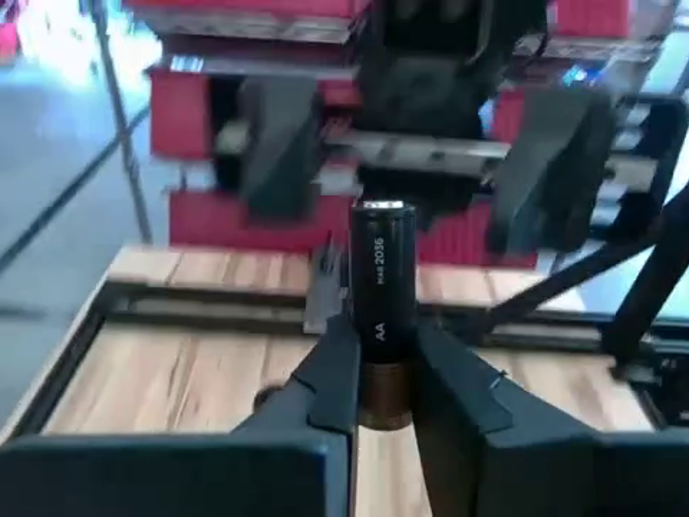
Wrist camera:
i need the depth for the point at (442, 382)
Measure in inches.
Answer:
Around 3.0 in.
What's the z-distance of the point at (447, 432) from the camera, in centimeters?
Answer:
Roughly 7.6 cm from the viewpoint.
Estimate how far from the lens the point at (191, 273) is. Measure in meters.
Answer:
Roughly 0.753 m from the viewpoint.
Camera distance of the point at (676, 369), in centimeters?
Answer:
About 66.0 cm.
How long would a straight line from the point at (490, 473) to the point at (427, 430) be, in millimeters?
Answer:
roughly 27 mm
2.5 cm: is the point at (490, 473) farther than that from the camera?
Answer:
Yes
